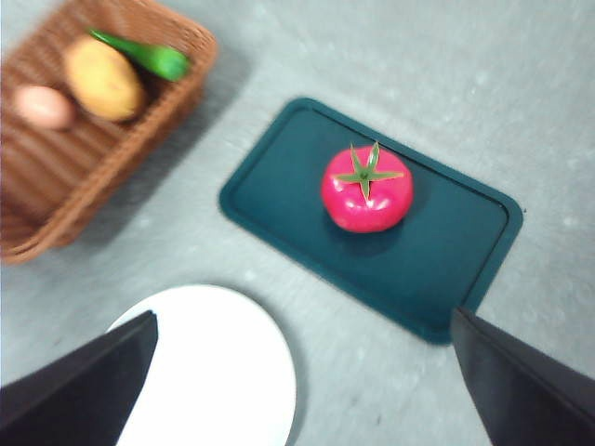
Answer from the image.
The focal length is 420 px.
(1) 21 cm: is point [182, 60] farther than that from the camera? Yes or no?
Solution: yes
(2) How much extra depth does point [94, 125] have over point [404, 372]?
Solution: around 9.7 cm
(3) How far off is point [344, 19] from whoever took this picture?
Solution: around 50.0 cm
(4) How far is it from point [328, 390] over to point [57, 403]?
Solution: around 30.9 cm
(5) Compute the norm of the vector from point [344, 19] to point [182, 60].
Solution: around 21.0 cm
